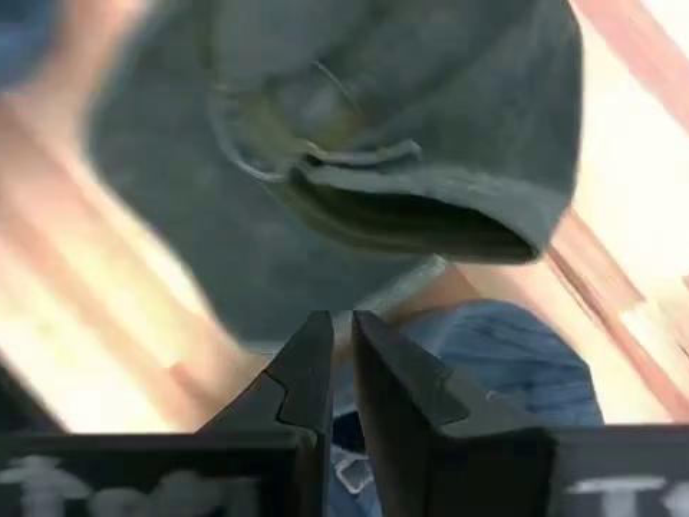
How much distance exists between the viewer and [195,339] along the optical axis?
0.889 feet

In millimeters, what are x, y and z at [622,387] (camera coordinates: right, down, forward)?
(137, 64, 242)

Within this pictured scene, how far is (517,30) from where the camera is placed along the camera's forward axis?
20.5cm

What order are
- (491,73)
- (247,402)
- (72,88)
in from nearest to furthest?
1. (247,402)
2. (491,73)
3. (72,88)

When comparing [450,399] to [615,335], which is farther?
[615,335]

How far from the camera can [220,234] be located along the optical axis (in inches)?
9.92

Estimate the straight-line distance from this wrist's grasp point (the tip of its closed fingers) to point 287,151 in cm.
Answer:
14.1

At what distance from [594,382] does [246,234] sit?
193mm

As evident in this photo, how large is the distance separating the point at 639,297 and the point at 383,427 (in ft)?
0.652

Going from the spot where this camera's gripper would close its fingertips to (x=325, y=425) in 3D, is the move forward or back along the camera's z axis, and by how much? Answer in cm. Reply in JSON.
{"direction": "back", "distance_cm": 4.3}

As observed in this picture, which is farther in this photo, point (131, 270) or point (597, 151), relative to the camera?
point (131, 270)

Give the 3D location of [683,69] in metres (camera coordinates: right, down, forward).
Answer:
(0.141, -0.078, 0.204)

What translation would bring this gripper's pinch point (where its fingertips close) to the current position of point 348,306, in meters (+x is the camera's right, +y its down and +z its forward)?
(0.000, 0.007, 0.138)

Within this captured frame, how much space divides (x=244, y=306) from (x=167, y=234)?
6.0 centimetres

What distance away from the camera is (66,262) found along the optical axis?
10.70 inches

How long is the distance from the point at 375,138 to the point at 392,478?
0.172m

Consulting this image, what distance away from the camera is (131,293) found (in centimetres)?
27.0

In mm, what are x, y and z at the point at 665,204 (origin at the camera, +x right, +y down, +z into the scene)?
(142, -24, 218)

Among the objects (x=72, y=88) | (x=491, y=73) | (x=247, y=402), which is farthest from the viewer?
(x=72, y=88)

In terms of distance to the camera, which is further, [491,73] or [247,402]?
[491,73]

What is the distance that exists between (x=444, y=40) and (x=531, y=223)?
91 millimetres

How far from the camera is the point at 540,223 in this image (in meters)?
0.187

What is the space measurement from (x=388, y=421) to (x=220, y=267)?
19.5cm

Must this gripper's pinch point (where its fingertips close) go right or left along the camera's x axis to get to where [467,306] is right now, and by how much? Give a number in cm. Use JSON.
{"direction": "right", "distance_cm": 5.8}

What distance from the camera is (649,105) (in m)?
0.209

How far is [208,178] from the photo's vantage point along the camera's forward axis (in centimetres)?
24.4

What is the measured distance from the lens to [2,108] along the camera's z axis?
0.254 metres
